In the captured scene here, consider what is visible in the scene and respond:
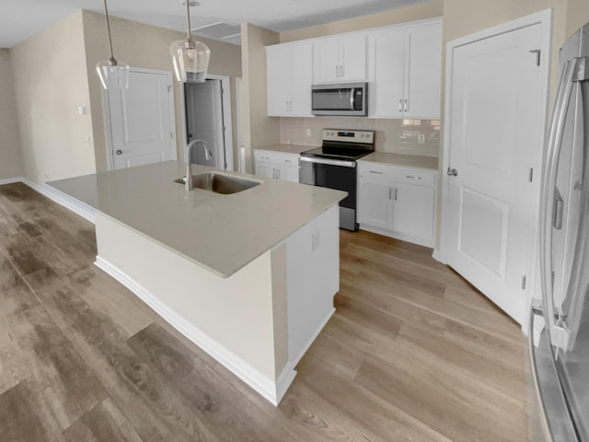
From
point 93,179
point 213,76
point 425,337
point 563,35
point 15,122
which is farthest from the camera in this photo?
point 15,122

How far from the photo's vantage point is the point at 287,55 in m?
4.79

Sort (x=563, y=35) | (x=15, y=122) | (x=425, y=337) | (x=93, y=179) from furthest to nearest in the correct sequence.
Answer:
(x=15, y=122), (x=93, y=179), (x=425, y=337), (x=563, y=35)

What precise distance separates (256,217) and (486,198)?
5.95ft

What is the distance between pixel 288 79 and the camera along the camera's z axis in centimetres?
484

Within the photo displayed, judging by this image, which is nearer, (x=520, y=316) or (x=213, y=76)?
(x=520, y=316)

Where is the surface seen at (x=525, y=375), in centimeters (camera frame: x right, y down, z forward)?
(126, 84, 203)

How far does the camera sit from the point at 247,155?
520cm

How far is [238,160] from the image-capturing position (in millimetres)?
6449

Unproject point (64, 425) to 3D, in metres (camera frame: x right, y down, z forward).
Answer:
(-1.09, 0.97, 1.78)

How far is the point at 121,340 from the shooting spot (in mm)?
2439

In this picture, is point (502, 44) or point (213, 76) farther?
point (213, 76)

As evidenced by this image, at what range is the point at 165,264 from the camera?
258 centimetres

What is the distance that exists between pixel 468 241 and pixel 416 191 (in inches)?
34.9

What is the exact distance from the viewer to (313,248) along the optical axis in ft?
7.39

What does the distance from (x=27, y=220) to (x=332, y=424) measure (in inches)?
199

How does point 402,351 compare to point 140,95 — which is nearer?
point 402,351

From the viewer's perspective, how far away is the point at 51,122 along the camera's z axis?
556 centimetres

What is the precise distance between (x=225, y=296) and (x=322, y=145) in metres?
3.36

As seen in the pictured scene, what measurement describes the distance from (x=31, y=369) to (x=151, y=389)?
78 cm

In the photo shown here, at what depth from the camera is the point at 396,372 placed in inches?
83.2

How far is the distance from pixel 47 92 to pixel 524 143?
6113 mm

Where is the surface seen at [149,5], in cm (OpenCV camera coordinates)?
(-155, -231, 400)
